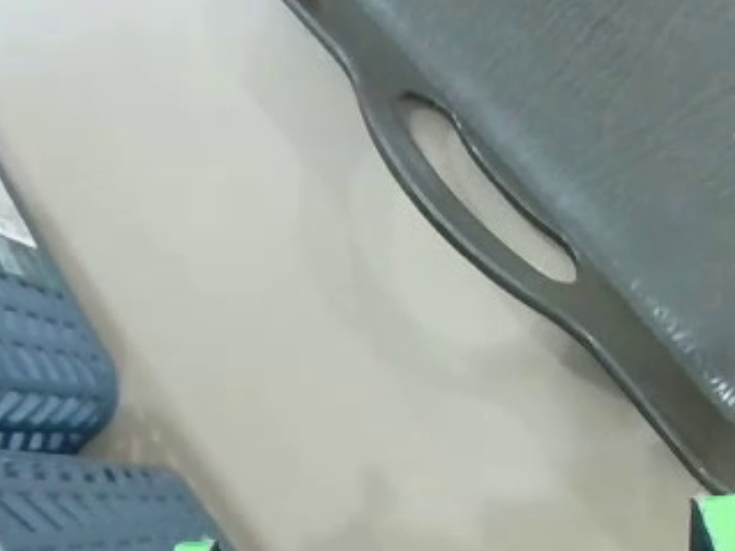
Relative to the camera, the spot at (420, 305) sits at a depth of 28.6 centimetres.
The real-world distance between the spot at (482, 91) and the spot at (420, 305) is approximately 7.8 centimetres.
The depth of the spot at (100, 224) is 33.0 centimetres.
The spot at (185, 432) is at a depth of 30.3 centimetres.
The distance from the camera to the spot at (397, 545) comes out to 27.4 centimetres.
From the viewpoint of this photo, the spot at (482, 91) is 28.7 centimetres away.
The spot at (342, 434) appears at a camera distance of 28.6 centimetres.
